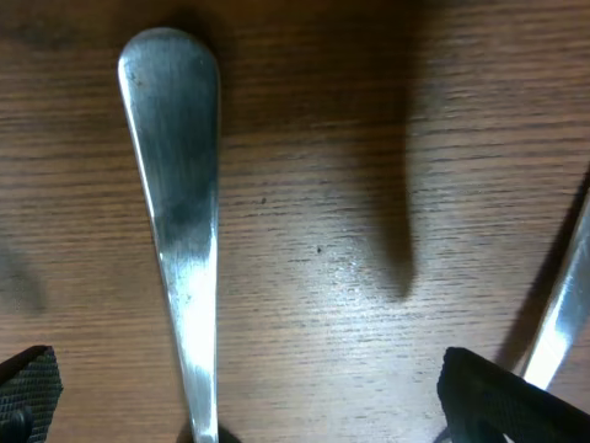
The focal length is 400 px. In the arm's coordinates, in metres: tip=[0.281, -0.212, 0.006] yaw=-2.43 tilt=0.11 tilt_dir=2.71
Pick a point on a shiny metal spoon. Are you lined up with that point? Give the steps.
Shiny metal spoon: at (167, 68)
Where the gripper would land: (241, 317)
Gap right in the image ≈ -0.013 m
Gap up in the image ≈ 0.066 m
Image right, in the arm's axes = (cos(yaw), sin(yaw)) = (cos(-2.43), sin(-2.43)) = (-0.757, -0.653)
Image up, in the arm's axes = (-sin(yaw), cos(yaw)) = (0.653, -0.757)
Move = gap right * image right + gap up * image up = -0.013 * (-0.757, -0.653) + 0.066 * (0.653, -0.757) = (0.053, -0.041) m
Target = tip + move = (0.281, -0.212) + (0.053, -0.041) = (0.334, -0.253) m
Length of the move = sqrt(0.053^2 + (-0.041)^2) = 0.067 m
Lined up (within 0.02 m)? 0.067 >= 0.02, so no
